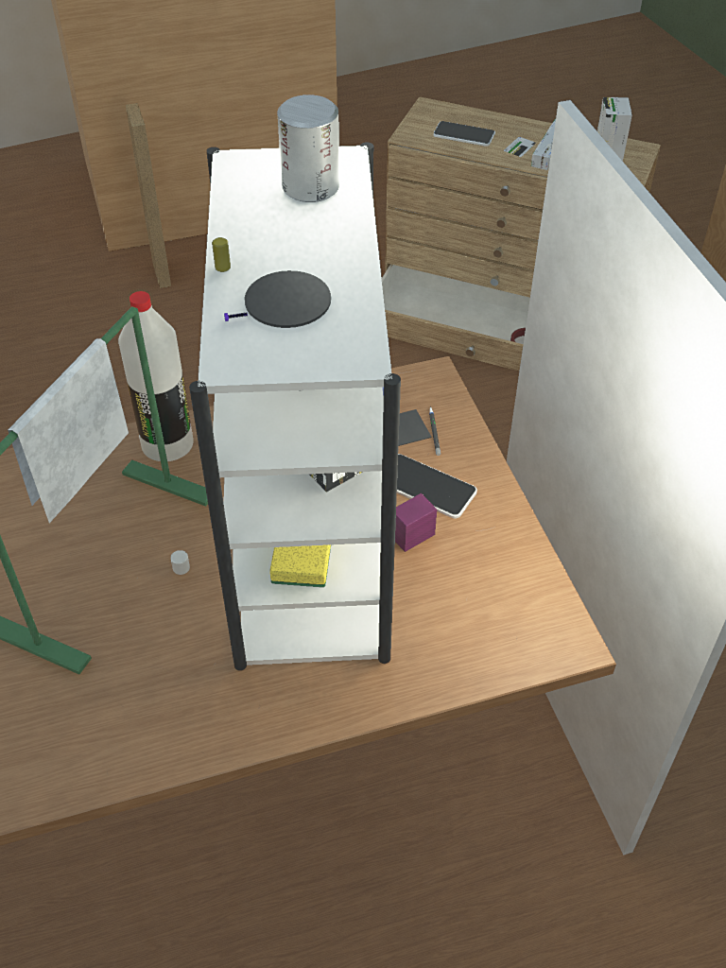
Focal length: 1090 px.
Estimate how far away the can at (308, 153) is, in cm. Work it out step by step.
Real size ≈ 12.7 cm
Edges: (307, 94), (310, 201)
Size in pixels = √((310 - 307)² + (201 - 94)²) = 107 px
Distance = focal length · real size / size in pixels = 1090 · 12.7 / 107 = 129.4 cm
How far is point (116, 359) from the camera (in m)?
3.12
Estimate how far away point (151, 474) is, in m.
1.79
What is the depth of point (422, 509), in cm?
167.0
